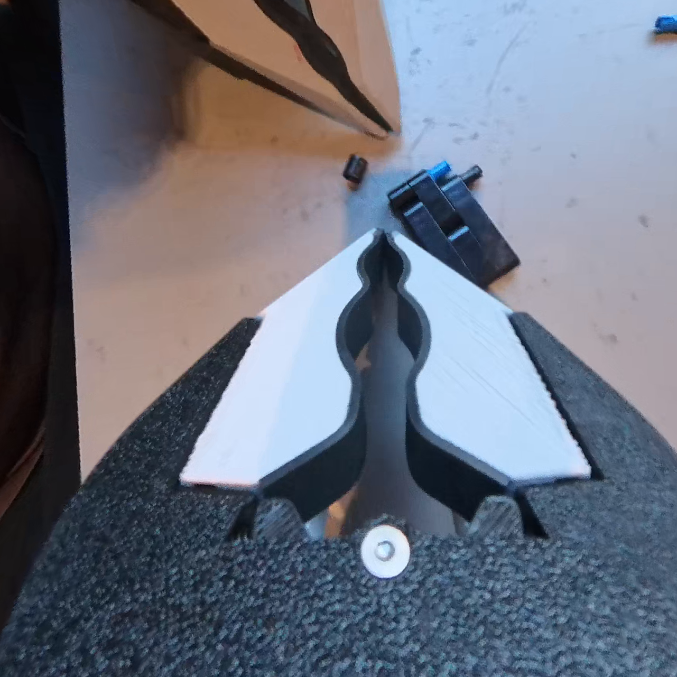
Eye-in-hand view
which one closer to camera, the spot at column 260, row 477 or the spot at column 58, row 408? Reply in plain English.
I'd say the spot at column 260, row 477.
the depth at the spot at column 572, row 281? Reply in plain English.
Estimated at 0.136 m.
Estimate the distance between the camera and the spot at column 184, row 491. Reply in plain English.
Its depth is about 0.069 m.
